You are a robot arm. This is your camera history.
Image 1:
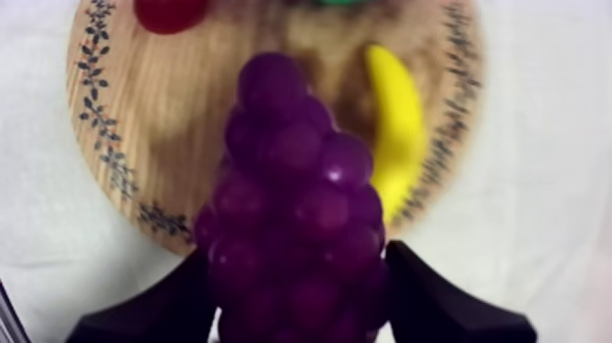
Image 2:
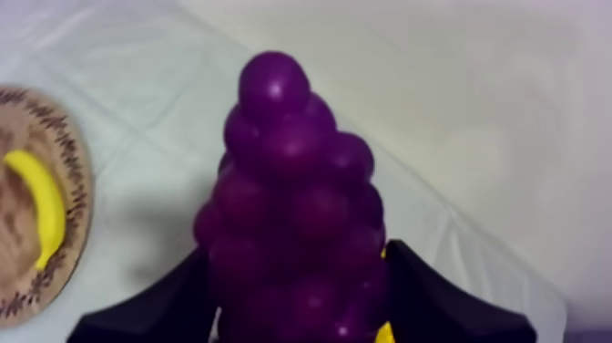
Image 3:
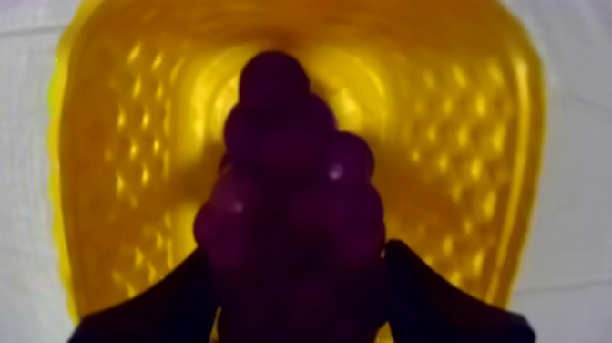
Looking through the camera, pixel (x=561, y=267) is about 26.0 cm away.
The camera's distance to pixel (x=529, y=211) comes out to 24.1 cm.
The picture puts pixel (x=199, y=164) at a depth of 19.7 cm.
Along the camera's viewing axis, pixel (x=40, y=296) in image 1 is 23.5 cm out.
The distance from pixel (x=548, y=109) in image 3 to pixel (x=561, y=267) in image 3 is 14.8 cm.
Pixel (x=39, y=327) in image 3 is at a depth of 21.5 cm.
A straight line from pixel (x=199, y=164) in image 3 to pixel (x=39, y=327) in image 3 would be 22.1 cm long.
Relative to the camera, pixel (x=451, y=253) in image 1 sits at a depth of 29.8 cm.
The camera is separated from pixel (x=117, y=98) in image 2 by 39.8 cm.
